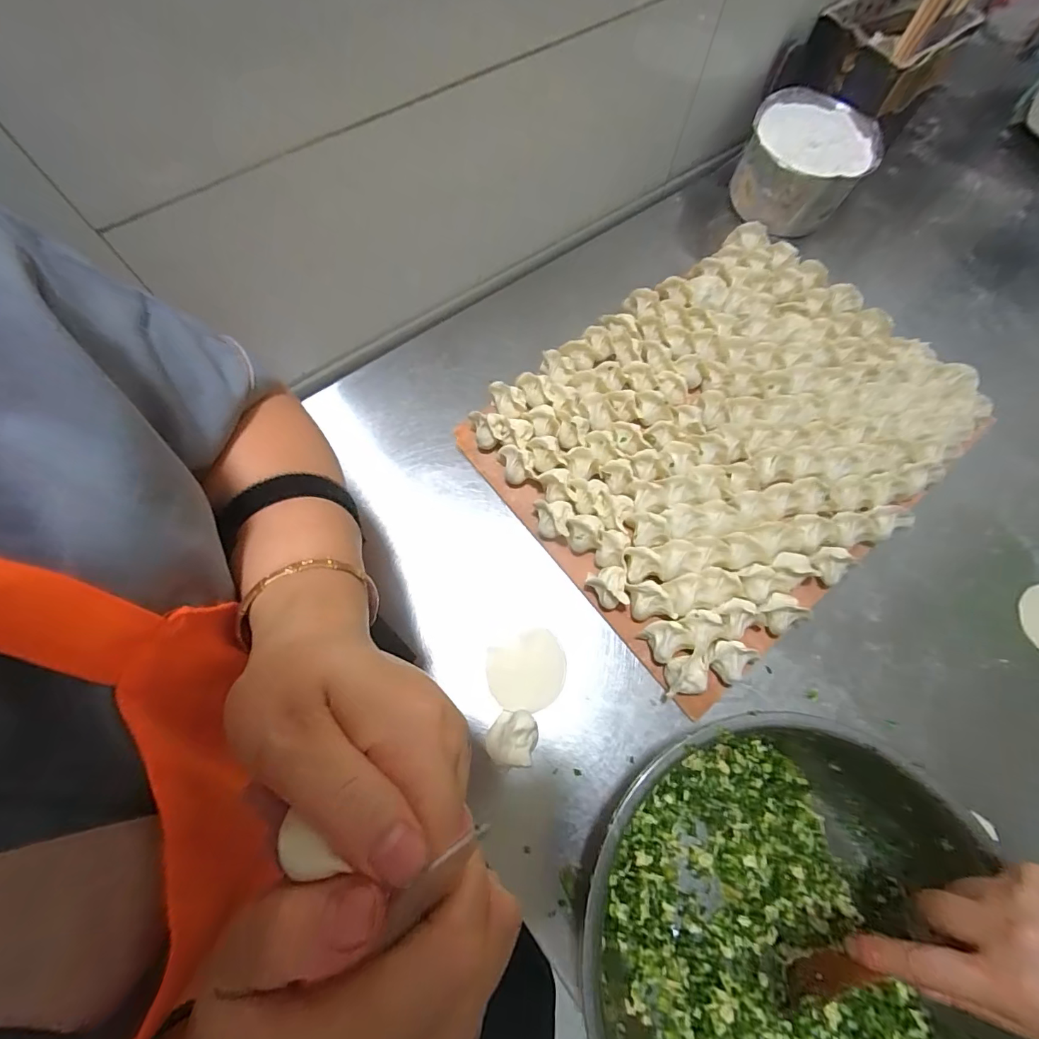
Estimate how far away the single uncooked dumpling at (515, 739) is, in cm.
38.2
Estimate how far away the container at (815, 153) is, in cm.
58.0
